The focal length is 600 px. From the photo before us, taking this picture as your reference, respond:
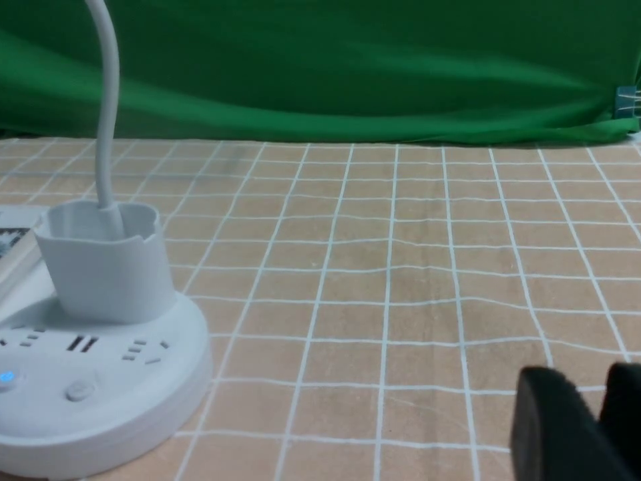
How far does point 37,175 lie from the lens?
2.033 ft

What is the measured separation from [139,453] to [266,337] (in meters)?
0.11

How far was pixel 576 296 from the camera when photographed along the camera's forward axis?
1.306 ft

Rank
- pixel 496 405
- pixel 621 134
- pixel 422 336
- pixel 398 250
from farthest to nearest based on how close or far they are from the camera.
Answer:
pixel 621 134 > pixel 398 250 > pixel 422 336 > pixel 496 405

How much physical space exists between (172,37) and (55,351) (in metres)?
0.40

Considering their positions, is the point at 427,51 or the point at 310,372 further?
the point at 427,51

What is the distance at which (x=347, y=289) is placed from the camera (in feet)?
1.39

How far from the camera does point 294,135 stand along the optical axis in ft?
2.15

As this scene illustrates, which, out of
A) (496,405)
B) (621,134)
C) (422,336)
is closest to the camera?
(496,405)

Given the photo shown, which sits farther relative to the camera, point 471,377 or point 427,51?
point 427,51

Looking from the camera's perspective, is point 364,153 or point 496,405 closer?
point 496,405

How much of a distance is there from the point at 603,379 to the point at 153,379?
0.25m

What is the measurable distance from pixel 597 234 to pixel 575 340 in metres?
0.13

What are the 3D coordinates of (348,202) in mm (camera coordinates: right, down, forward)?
(24, -34, 531)

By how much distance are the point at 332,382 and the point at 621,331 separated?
7.19 inches

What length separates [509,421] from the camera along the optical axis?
312mm

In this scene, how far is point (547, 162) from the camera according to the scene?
57.4 centimetres

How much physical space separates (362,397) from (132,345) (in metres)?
0.13

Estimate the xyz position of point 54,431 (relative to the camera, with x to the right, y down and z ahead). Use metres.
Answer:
(-0.125, 0.090, 0.294)

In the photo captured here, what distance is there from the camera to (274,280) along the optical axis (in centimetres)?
43.9

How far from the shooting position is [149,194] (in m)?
0.57

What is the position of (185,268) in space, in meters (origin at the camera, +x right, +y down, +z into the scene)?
(-0.100, 0.021, 0.459)

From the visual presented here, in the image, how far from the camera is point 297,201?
54.0cm
